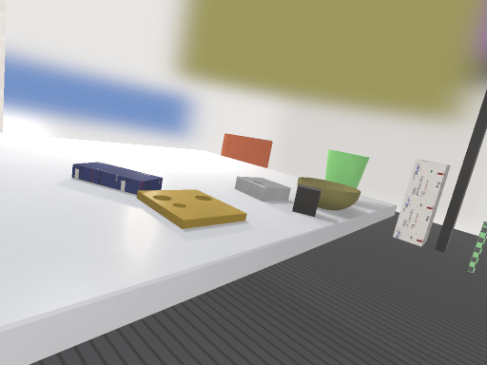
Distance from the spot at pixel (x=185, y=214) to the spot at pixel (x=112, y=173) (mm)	158 mm
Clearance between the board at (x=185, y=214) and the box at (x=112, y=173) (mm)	8 mm
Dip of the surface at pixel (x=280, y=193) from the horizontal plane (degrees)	90°
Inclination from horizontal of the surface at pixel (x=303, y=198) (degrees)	90°
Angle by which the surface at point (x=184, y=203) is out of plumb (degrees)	87°
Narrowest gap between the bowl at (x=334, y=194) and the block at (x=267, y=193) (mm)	17 mm
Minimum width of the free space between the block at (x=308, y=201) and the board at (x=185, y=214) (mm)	122 mm
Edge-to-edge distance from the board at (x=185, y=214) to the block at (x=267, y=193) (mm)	110 mm
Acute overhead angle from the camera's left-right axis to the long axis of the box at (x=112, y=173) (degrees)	16°
